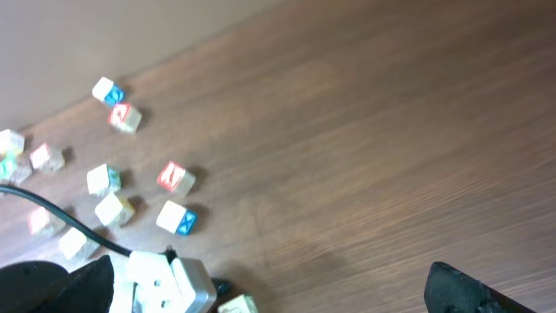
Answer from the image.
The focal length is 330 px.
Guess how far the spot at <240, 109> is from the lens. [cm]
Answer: 46.2
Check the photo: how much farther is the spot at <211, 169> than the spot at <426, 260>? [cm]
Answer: 10.3
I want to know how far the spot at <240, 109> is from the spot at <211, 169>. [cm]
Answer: 9.6
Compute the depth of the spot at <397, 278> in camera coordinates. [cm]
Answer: 32.9
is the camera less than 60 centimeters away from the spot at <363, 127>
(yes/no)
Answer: Yes
